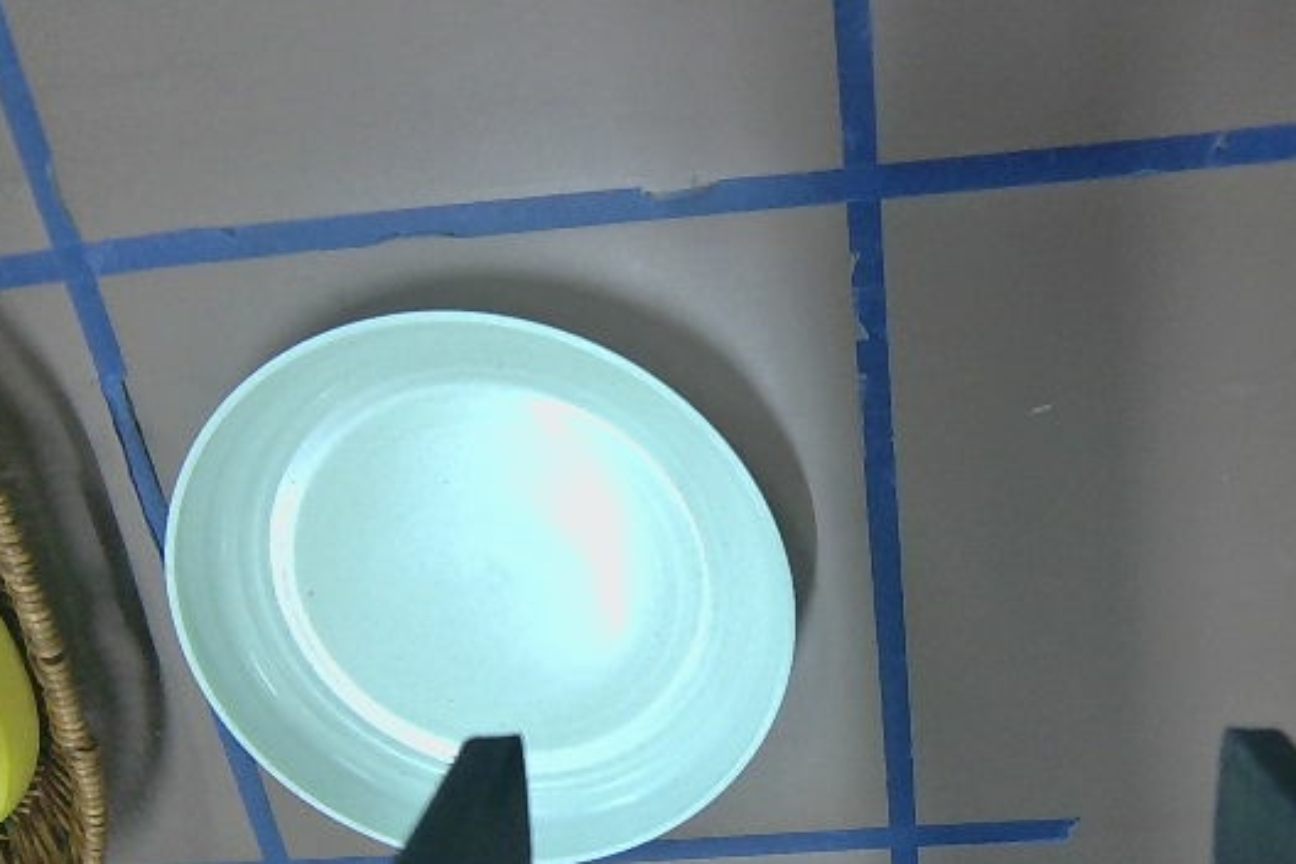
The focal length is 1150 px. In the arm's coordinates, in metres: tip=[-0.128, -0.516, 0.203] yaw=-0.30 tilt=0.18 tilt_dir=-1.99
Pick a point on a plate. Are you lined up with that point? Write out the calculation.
Plate: pixel (455, 526)
Spot straight below the gripper: (852, 355)
Gap right in the picture ≈ -0.127 m
Gap up in the picture ≈ -0.055 m
Picture right, in the arm's axes = (cos(yaw), sin(yaw)) = (cos(-0.30), sin(-0.30)) = (0.955, -0.296)
Picture up, in the arm's axes = (-sin(yaw), cos(yaw)) = (0.296, 0.955)
Move = gap right · picture right + gap up · picture up = -0.127 · (0.955, -0.296) + (-0.055) · (0.296, 0.955) = (-0.138, -0.015) m
Goal = tip + move = (-0.128, -0.516) + (-0.138, -0.015) = (-0.266, -0.531) m
Length of the move = √((-0.138)² + (-0.015)²) = 0.139 m
Lined up (within 0.02 m)? 0.139 ≥ 0.02, so no
